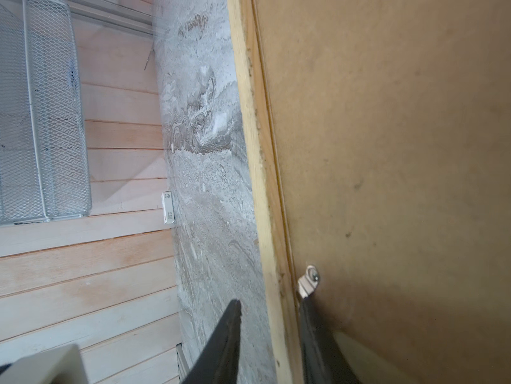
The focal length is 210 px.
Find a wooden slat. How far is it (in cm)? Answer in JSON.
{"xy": [98, 325], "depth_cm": 46.0}
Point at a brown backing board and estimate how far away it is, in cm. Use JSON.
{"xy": [424, 104], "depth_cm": 5.3}
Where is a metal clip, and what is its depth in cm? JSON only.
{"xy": [309, 280], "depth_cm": 9.4}
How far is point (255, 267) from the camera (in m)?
0.16
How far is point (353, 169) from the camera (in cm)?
7.1
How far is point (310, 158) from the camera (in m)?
0.09
